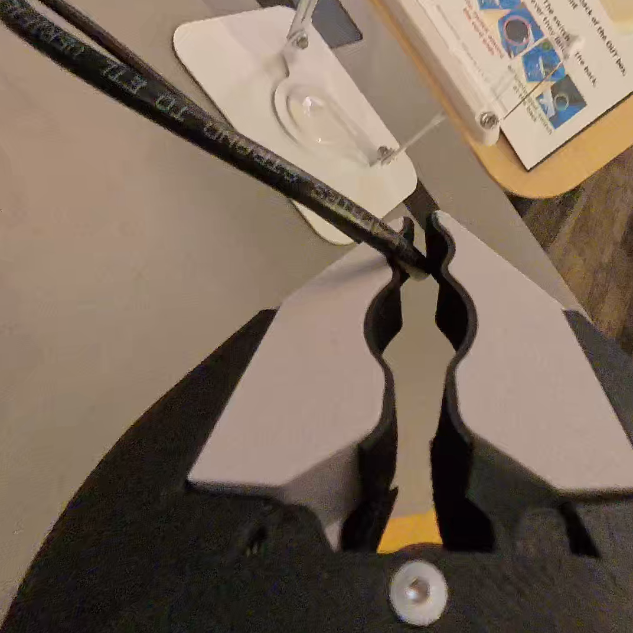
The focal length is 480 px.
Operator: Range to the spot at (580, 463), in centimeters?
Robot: Approx. 6.3 centimeters.
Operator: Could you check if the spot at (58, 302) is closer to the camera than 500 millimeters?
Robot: Yes.
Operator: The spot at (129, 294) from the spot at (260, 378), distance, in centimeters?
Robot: Approx. 26.8 centimeters.
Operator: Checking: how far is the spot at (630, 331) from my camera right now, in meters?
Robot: Approx. 2.120 meters.
